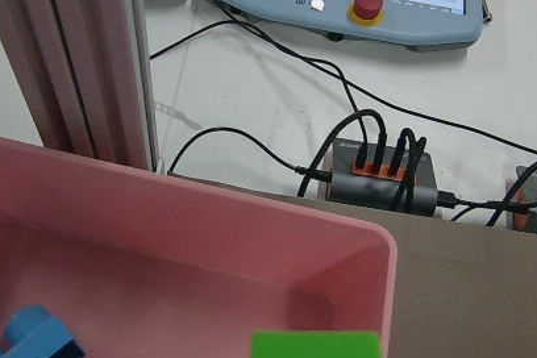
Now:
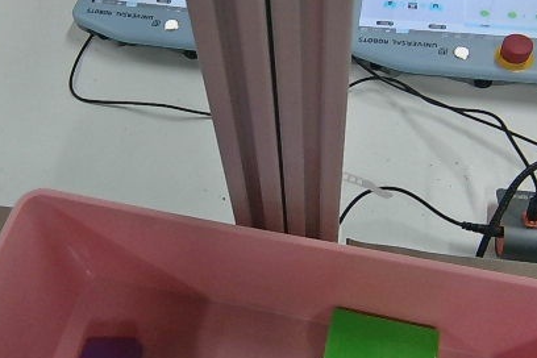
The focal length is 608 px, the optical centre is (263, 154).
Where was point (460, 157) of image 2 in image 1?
[306, 105]
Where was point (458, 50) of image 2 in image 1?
[315, 1]
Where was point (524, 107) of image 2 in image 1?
[372, 63]
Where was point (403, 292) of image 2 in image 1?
[203, 221]
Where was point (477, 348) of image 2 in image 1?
[277, 277]
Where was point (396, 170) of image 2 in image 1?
[243, 114]
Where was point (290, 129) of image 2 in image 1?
[79, 48]
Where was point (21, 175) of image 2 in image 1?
out of view
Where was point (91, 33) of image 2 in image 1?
out of view
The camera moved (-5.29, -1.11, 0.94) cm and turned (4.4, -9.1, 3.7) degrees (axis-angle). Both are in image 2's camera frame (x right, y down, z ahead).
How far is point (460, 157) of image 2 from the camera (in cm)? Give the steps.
In image 1: (306, 105)
Lens distortion: small
Without the rotation = (306, 105) rotated by (-4.4, 9.1, -3.7) degrees = (403, 145)
Shift in x = 403 - 460 = -57 px
Pixels from centre = 403 - 263 = 140 px
Depth = (focal length × move right - pixels from centre × move ahead) / shift = (608 × (-5.29) - 140 × 0.94) / (-57) = (-3216.32 - 131.6) / (-57) = -3347.92 / (-57) = 58.7 cm
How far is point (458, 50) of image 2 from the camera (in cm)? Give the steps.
In image 1: (315, 1)
Lens distortion: small
Without the rotation = (315, 1) rotated by (-4.4, 9.1, -3.7) degrees = (404, 40)
Shift in x = 404 - 458 = -54 px
Pixels from centre = 404 - 263 = 141 px
Depth = (focal length × move right - pixels from centre × move ahead) / shift = (608 × (-5.29) - 141 × 0.94) / (-54) = (-3216.32 - 132.54) / (-54) = -3348.86 / (-54) = 62.0 cm
